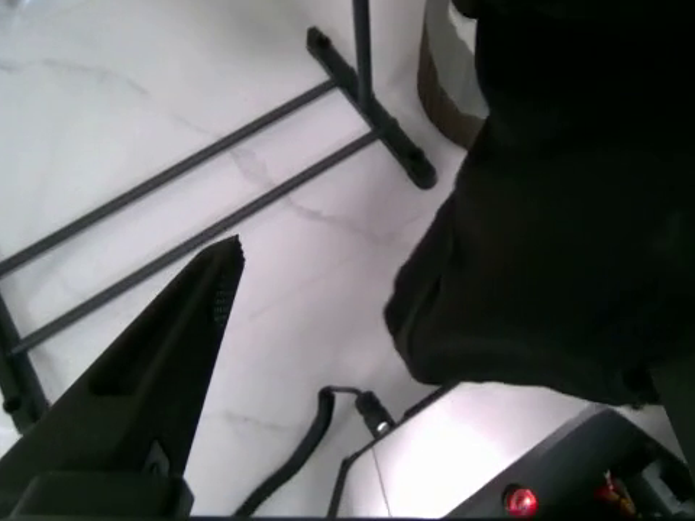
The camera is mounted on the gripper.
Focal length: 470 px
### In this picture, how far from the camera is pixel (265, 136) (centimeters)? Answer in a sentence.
Pixel (265, 136) appears at a camera distance of 86.3 cm.

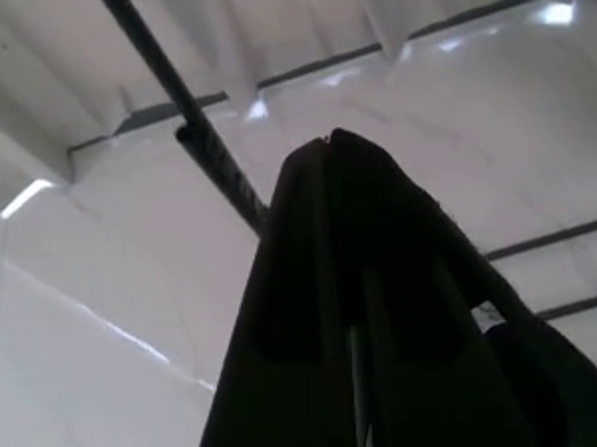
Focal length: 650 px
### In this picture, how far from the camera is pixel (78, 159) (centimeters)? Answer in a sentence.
Pixel (78, 159) appears at a camera distance of 170.0 cm.

